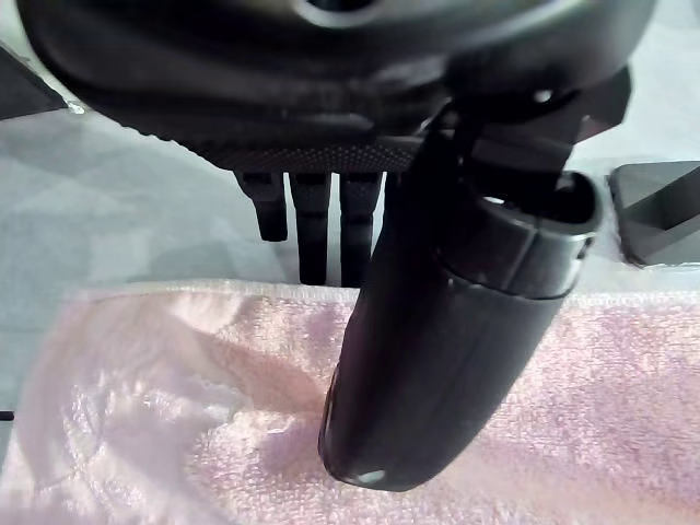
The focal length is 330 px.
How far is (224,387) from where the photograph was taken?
127 mm

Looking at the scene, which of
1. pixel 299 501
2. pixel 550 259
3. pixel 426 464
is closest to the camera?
pixel 550 259

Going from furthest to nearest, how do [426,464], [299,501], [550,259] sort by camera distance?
1. [299,501]
2. [426,464]
3. [550,259]

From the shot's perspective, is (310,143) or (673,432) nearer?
(310,143)

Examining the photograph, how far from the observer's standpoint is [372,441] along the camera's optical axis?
0.230ft

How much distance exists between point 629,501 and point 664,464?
0.017 meters

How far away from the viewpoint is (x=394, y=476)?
0.075 m

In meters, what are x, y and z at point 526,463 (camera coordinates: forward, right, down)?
(0.117, 0.057, 0.066)

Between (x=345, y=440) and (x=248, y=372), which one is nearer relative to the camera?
(x=345, y=440)

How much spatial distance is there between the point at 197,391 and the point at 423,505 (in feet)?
0.296

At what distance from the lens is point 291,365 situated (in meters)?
0.129

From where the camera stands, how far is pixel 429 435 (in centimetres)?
6.4

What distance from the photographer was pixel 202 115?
4.8 cm

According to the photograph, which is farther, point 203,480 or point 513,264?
point 203,480

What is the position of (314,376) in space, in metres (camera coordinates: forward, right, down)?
(0.127, -0.020, 0.039)

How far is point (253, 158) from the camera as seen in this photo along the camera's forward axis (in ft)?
0.217

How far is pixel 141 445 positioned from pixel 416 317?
12.4 cm

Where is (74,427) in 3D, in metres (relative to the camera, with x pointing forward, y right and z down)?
(0.122, -0.107, 0.056)

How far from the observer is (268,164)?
70 mm

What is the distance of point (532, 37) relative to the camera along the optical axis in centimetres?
3.7

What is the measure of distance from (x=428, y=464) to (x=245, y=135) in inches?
2.83

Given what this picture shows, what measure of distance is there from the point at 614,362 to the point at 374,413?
10.2 cm
